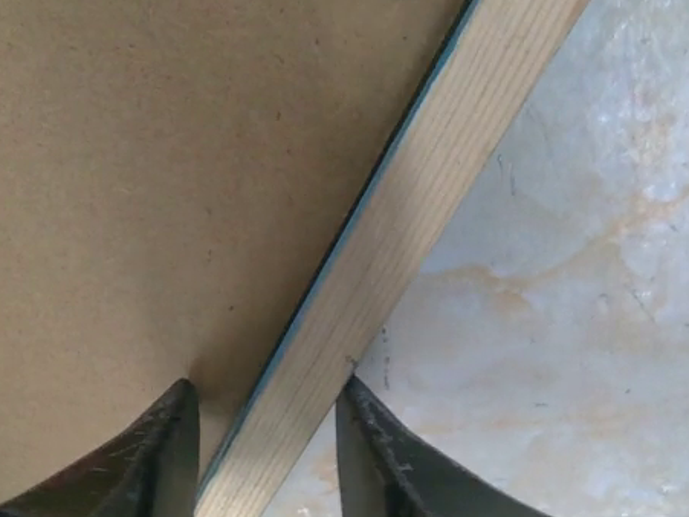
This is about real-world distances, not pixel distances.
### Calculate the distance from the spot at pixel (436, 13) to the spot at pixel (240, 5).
3.4 cm

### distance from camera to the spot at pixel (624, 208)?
I'd estimate 13.5 cm.

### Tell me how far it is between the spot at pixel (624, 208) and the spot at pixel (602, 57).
roughly 2.9 cm

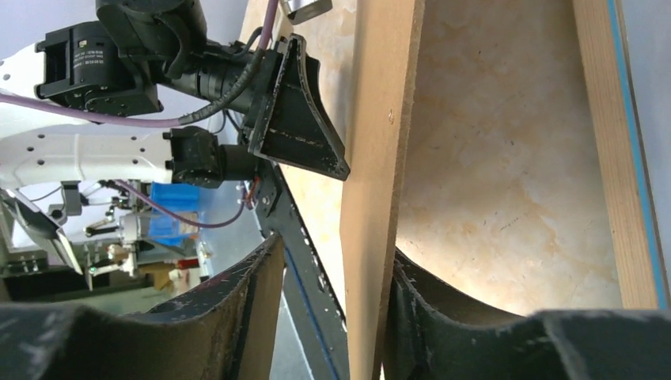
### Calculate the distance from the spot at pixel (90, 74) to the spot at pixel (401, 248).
31.5 cm

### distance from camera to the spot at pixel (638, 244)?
I'd estimate 17.3 cm.

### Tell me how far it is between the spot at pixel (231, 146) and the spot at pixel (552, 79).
roughly 46.9 cm

